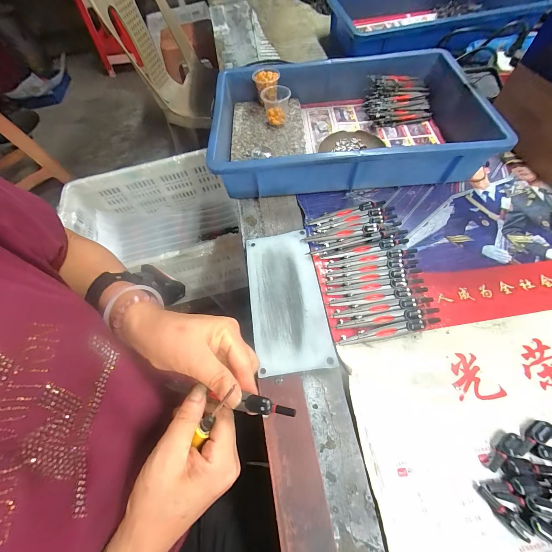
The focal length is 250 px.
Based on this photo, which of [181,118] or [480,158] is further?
[181,118]

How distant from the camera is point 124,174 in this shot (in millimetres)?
712

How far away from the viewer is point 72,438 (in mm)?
188

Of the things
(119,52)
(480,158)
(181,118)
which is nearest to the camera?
(480,158)

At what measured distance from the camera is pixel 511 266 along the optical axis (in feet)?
1.120

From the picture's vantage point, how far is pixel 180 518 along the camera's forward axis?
178 millimetres

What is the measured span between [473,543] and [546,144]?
1.765 feet

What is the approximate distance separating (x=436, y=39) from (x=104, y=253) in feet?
2.621

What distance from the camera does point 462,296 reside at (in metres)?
0.325

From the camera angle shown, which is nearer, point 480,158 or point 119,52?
point 480,158

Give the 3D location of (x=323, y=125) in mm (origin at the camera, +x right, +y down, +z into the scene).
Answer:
(96, -305, 502)

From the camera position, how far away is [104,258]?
31.9 centimetres

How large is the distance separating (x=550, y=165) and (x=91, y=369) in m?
0.668

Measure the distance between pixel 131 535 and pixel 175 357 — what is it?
0.119 metres

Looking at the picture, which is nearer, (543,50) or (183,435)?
(183,435)

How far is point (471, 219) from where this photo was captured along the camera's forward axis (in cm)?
38.2

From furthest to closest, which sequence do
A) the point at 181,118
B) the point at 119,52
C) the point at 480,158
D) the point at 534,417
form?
the point at 119,52
the point at 181,118
the point at 480,158
the point at 534,417

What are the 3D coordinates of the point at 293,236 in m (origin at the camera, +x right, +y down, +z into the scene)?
(0.027, -0.060, 0.376)

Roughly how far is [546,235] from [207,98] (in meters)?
1.473

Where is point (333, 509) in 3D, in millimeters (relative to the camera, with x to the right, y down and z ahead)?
(55, 221, 235)

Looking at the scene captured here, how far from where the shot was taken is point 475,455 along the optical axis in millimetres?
247

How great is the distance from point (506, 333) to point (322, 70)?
0.554m

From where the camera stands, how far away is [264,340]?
30.7 centimetres
